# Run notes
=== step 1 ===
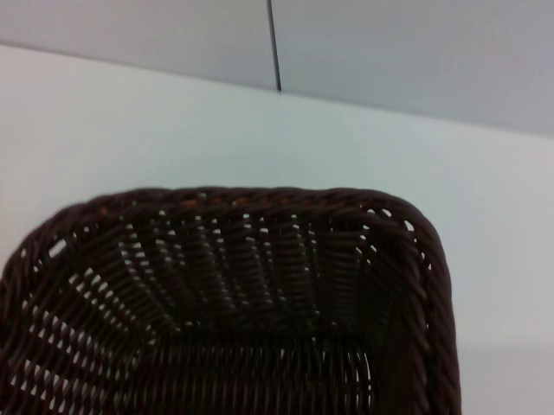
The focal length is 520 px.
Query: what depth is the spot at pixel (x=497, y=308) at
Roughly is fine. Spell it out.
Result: thirteen inches
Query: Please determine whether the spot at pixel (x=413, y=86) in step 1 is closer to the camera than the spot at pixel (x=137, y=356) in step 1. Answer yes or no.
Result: no
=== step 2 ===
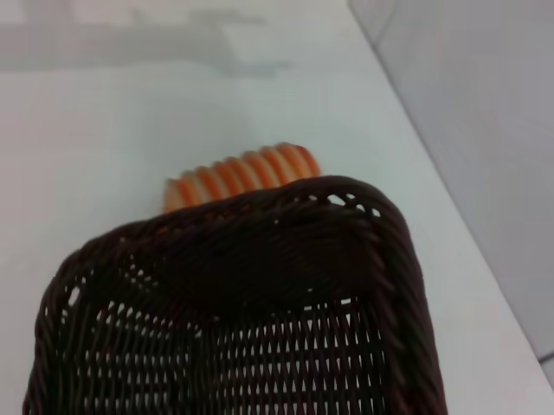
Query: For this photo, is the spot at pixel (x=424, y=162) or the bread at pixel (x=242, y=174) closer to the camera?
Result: the bread at pixel (x=242, y=174)
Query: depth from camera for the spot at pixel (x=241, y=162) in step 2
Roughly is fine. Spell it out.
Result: seventeen inches
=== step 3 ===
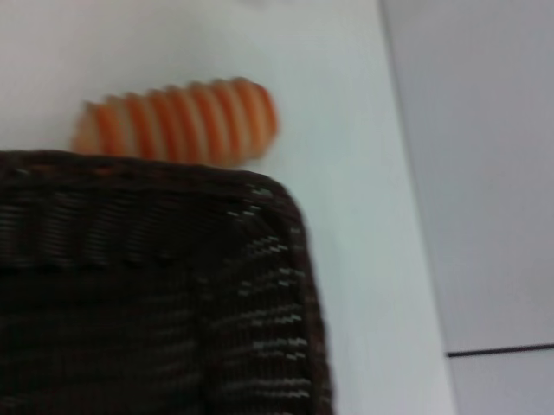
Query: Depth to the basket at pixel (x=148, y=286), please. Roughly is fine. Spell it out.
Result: thirteen inches
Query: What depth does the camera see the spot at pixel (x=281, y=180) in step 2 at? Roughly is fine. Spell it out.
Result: seventeen inches
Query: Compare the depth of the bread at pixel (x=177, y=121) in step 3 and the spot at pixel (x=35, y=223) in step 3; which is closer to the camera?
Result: the spot at pixel (x=35, y=223) in step 3
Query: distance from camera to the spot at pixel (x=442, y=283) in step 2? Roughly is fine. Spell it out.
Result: nineteen inches
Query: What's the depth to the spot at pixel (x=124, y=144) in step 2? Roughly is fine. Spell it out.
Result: eighteen inches
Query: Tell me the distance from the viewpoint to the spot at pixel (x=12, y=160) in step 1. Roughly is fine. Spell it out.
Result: sixteen inches
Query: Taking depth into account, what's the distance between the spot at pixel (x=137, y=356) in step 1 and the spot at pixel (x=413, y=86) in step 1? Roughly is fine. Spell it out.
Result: eleven inches
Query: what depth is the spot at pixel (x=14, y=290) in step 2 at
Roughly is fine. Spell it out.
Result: fourteen inches
